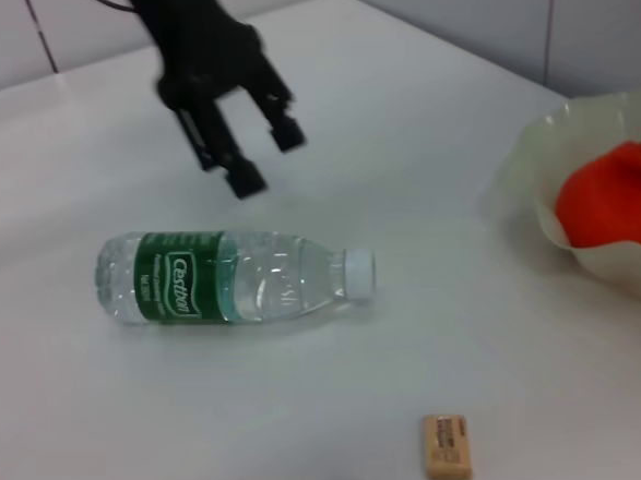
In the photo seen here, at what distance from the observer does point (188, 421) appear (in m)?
0.384

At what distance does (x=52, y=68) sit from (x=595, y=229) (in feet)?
2.286

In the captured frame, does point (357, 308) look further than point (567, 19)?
No

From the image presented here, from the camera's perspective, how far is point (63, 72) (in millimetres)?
851

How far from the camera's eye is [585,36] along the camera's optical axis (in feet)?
1.995

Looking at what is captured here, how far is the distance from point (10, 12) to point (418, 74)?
1.583ft

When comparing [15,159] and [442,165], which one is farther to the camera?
[15,159]

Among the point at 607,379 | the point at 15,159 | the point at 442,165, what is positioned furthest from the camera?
the point at 15,159

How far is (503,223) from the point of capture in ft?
1.628

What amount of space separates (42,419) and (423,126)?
410mm

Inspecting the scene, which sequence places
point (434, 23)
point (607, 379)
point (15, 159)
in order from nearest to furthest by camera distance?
point (607, 379)
point (15, 159)
point (434, 23)

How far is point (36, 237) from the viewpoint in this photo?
0.555 m

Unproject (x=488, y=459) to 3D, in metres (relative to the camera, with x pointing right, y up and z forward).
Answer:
(0.087, -0.114, 0.342)

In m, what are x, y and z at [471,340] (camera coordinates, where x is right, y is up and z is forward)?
(0.093, -0.062, 0.408)

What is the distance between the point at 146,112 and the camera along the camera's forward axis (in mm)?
722

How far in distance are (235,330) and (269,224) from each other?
4.68 inches

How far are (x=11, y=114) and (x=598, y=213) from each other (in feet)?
2.087

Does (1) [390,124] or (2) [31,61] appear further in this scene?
(2) [31,61]

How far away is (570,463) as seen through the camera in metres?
0.335

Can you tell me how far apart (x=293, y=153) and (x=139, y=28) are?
1.263 feet

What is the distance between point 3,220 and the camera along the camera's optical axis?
58.1cm

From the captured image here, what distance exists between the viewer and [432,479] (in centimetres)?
33.5

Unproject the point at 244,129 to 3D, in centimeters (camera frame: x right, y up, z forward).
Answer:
(-7.7, 11.2, 66.7)
